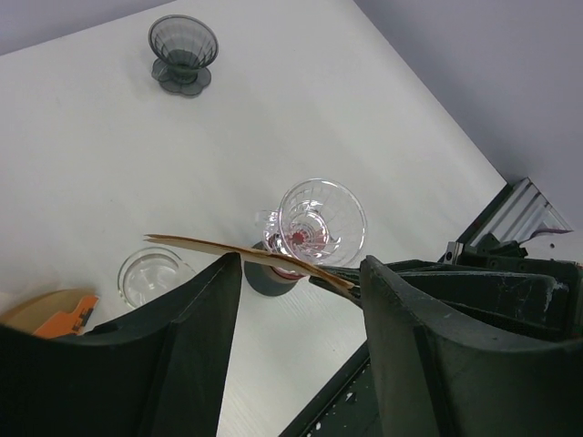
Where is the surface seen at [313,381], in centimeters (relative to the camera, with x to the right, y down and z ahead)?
(2.7, 24.5, 53.7)

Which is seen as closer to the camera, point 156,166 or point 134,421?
point 134,421

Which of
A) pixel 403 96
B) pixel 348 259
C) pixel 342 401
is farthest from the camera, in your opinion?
pixel 403 96

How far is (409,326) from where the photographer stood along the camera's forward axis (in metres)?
0.081

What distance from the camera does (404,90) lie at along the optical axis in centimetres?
80.1

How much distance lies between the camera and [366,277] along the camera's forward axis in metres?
0.134

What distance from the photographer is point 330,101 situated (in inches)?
28.35

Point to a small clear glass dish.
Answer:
[151,276]

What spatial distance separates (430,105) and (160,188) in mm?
621

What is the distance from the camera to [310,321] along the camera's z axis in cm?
56.4

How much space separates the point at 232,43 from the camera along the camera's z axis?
2.256 ft

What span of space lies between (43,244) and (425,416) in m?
0.550

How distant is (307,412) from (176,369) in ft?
1.683

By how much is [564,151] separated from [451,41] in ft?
1.116

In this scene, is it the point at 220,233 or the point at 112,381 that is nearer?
the point at 112,381

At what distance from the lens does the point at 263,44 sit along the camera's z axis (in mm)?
711

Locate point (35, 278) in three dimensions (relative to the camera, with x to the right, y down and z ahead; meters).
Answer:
(-0.343, 0.078, 0.464)

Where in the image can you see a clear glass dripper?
(321, 221)

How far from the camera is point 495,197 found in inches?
31.19

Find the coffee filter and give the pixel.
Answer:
[239, 251]
